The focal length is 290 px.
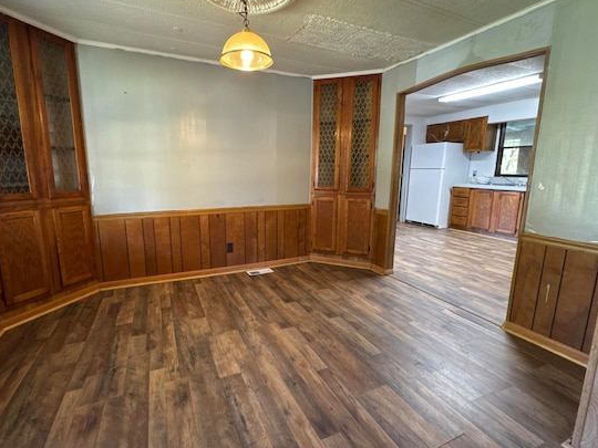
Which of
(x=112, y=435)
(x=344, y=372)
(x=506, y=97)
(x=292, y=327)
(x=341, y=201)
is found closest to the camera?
(x=112, y=435)

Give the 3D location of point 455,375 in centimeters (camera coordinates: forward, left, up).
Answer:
(197, -100, -98)

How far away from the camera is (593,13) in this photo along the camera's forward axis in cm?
200

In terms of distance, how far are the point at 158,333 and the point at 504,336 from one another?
9.13 feet

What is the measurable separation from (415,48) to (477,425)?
3.13m

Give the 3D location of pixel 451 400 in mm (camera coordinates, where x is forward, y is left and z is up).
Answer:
(1750, -863, -1018)

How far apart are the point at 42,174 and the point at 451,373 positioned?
363 centimetres

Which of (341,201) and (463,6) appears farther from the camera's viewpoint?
(341,201)

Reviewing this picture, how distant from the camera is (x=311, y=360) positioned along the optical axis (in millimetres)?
2035

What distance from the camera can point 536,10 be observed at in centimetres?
223

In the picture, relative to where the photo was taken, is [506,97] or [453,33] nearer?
[453,33]

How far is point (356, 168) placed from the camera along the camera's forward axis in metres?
3.90

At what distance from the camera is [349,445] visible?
1.42 m

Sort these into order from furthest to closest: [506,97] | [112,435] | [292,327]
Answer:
1. [506,97]
2. [292,327]
3. [112,435]

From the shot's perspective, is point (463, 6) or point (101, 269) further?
point (101, 269)

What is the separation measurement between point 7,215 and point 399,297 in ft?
12.1

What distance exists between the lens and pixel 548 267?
2.32 meters

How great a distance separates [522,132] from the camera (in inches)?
240

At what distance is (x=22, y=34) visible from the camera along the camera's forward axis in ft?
7.17

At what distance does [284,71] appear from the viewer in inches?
140

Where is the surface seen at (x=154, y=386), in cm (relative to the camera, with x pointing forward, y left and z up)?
(171, 89, -100)

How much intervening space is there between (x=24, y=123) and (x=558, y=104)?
13.7 feet

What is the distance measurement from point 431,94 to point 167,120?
13.8 ft
